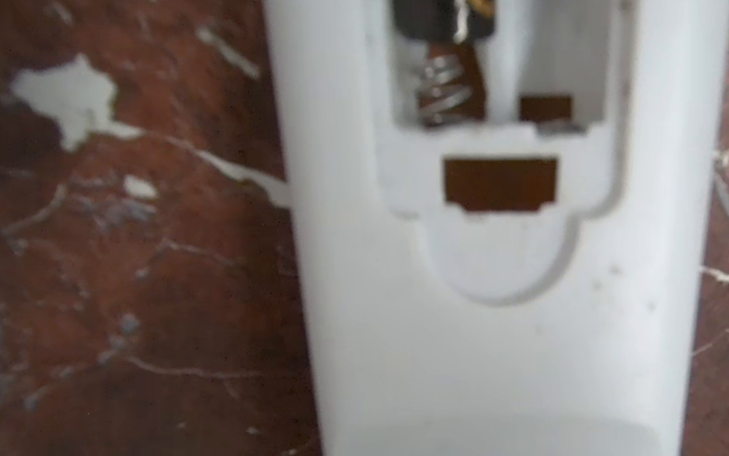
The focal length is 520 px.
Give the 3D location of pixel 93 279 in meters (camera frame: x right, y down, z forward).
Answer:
(-0.036, 0.008, 0.085)

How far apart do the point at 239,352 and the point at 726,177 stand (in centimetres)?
8.6

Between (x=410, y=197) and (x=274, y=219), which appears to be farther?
(x=274, y=219)

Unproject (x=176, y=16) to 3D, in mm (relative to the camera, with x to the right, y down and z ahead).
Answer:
(-21, -23, 77)

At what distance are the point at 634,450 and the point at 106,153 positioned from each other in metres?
0.076

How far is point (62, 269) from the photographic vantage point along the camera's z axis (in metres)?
0.084

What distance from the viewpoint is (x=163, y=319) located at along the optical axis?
86 millimetres

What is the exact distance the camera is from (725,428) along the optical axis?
0.307ft

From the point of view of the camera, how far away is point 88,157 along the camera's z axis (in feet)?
0.265

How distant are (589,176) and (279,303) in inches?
2.04

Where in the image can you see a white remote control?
(507, 352)

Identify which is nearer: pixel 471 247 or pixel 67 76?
pixel 471 247

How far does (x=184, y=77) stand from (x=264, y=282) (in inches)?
1.06

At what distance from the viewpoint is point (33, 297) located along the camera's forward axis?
0.085 metres

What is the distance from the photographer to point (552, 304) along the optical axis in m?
0.054

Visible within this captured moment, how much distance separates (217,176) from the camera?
3.21 inches

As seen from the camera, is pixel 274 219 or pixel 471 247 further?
pixel 274 219

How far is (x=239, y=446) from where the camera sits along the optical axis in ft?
0.300
